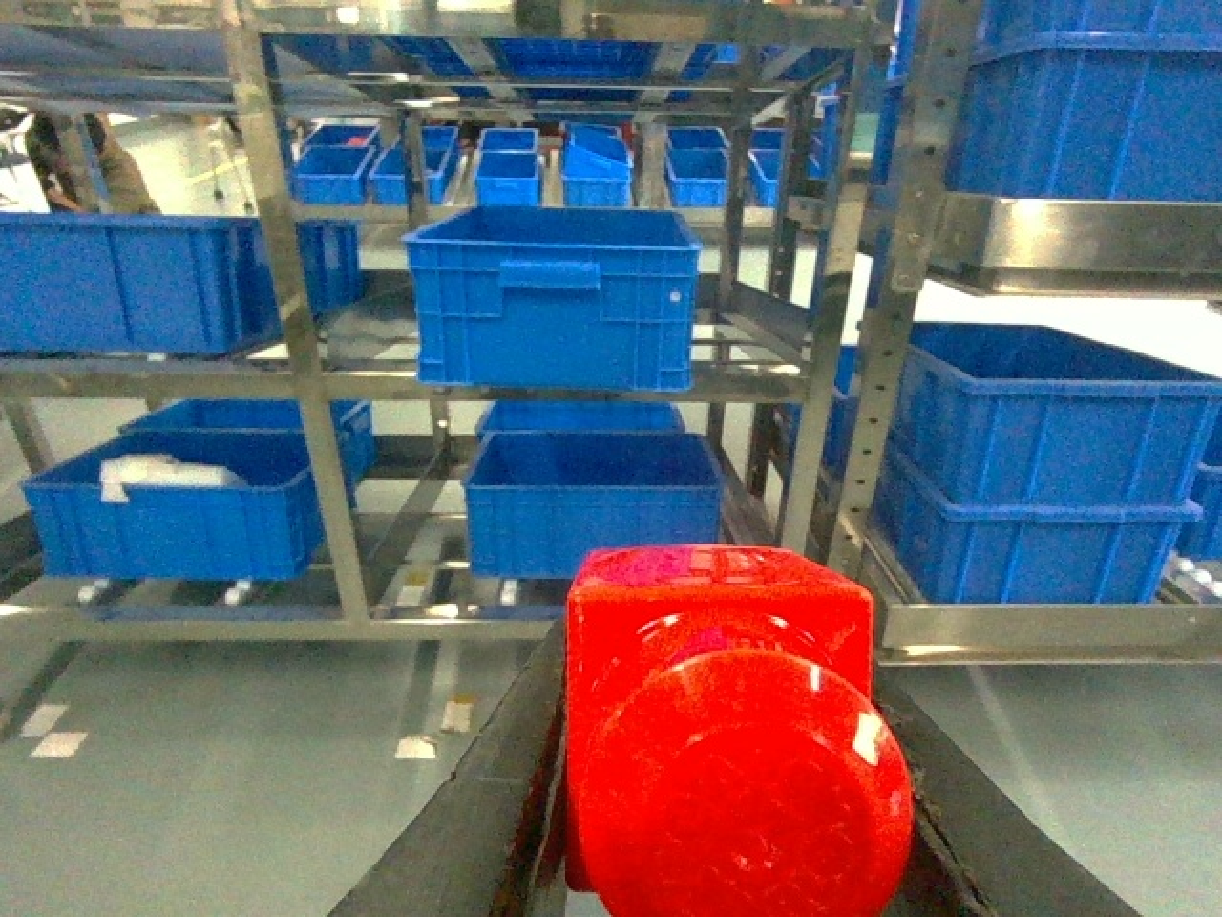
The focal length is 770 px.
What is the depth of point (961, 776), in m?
0.070
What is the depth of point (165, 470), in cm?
121.8
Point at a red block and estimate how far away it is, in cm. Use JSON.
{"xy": [739, 788], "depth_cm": 6.3}
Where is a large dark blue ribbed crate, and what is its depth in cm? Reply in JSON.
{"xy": [965, 553], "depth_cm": 104.8}
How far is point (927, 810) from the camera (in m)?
0.067
